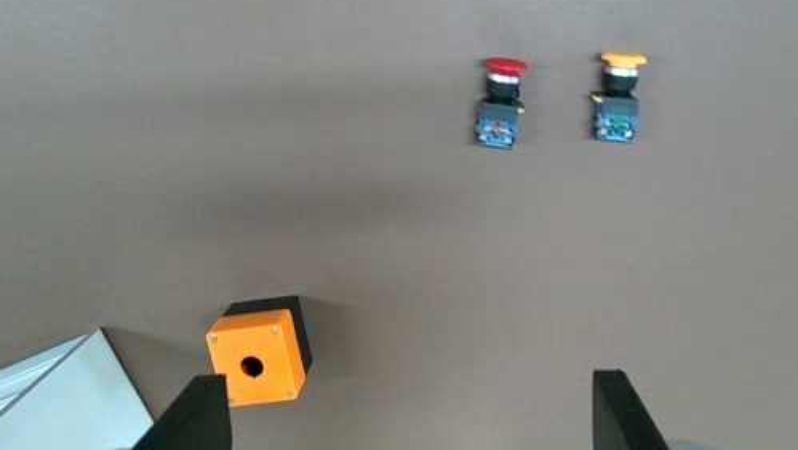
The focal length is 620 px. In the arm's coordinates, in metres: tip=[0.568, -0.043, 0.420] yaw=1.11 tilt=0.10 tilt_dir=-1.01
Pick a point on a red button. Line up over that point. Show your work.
Red button: at (499, 104)
Spot straight below the gripper: (459, 131)
Error right in the picture ≈ 0.037 m
Error up in the picture ≈ 0.027 m
Picture right, in the arm's axes = (cos(yaw), sin(yaw)) = (cos(1.11), sin(1.11)) = (0.445, 0.896)
Picture up, in the arm's axes = (-sin(yaw), cos(yaw)) = (-0.896, 0.445)
Move = error right * picture right + error up * picture up = 0.037 * (0.445, 0.896) + 0.027 * (-0.896, 0.445) = (-0.008, 0.045) m
Goal = tip + move = (0.568, -0.043) + (-0.008, 0.045) = (0.560, 0.002) m
Distance to move = sqrt((-0.008)^2 + 0.045^2) = 0.046 m
Lined up to begin with (within 0.02 m)? 0.046 >= 0.02, so no
